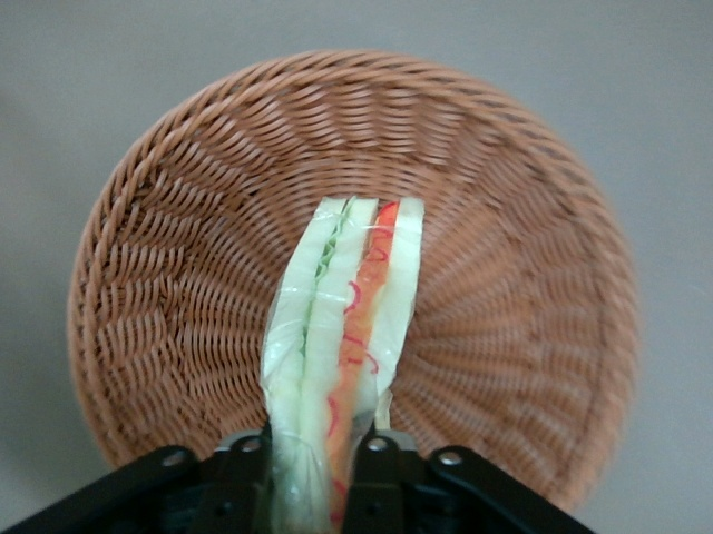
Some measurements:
- Depth estimate for the point at x=458, y=478, please. Use cm. Answer in a sentence.
- The point at x=458, y=478 sits about 10.2 centimeters away.
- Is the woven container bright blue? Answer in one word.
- No
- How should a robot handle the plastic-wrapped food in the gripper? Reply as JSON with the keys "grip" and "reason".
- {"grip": "gentle", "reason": "it looks soft and could be squashed"}
- Ranking the sandwich at x=344, y=312 and the basket at x=501, y=279 by distance from the camera, which comes out farther? Tell me briefly.
- The basket, I'd say.
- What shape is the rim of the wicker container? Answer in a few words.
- Round, roughly circular
- What is the range offset of the point at x=176, y=307 behind the point at x=365, y=270, in cm? Answer in a sentence.
- It's 10.8 centimeters farther away.
